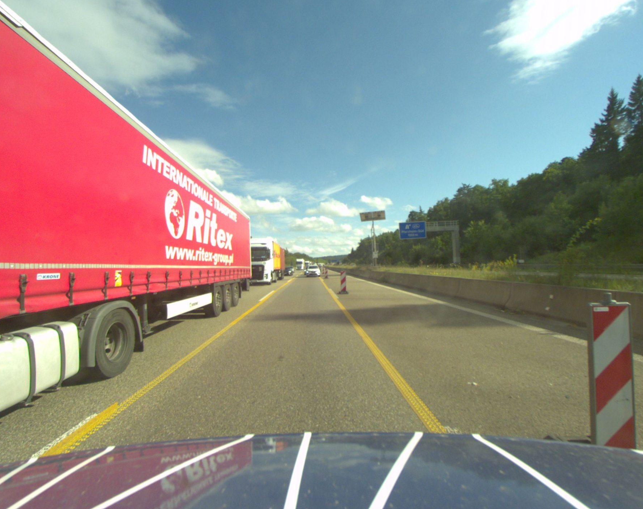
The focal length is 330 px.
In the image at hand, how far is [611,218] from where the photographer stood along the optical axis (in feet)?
111

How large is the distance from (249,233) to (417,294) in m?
8.79

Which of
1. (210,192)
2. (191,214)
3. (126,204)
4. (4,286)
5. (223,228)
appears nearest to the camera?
(4,286)

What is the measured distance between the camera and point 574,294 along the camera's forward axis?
7993mm

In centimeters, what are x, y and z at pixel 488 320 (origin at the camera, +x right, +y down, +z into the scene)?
(453, 180, 910)

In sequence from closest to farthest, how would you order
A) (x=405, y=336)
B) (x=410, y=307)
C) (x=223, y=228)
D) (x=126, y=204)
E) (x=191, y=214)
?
1. (x=126, y=204)
2. (x=405, y=336)
3. (x=191, y=214)
4. (x=223, y=228)
5. (x=410, y=307)

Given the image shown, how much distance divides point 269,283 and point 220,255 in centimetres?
1681

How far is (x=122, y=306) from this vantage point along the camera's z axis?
15.6 ft

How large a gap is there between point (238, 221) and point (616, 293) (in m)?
11.6

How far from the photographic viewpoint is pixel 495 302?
36.5 feet

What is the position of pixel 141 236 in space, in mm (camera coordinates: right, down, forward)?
(-3018, -294, 5365)

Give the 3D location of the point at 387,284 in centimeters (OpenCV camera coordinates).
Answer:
(473, 222, 2430)

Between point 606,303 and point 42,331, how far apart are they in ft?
33.0

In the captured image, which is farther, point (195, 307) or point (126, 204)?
point (195, 307)

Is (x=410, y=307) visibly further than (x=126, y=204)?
Yes

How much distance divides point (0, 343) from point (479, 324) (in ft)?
30.5

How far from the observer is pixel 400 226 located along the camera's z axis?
60.2 meters

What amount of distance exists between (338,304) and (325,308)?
45.6 inches

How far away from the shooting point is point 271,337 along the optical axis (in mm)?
7608

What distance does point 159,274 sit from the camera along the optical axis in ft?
20.1

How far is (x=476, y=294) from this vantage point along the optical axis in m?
12.4

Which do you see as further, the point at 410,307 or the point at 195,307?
the point at 410,307

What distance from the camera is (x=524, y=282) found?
1015cm
